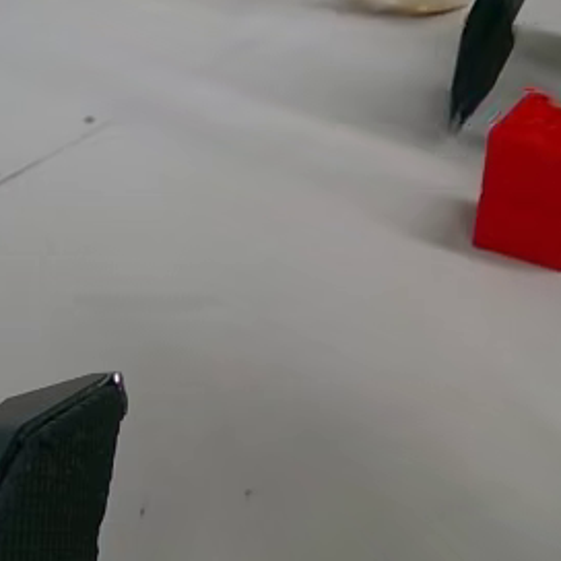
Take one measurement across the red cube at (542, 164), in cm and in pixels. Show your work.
Actual size: about 4.8 cm
Edges: (519, 258), (558, 103)
Size in the image = sqrt((558 - 519)^2 + (258 - 103)^2) = 160 px
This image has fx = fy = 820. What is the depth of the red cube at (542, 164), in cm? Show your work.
Distance from the camera = focal length * actual size / size in the image = 820 * 4.8 / 160 = 24.6 cm
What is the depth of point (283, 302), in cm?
23.5
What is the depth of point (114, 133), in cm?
31.6
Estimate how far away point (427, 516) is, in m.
0.17
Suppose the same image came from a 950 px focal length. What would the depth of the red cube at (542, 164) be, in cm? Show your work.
Distance from the camera = focal length * actual size / size in the image = 950 * 4.8 / 160 = 28.5 cm
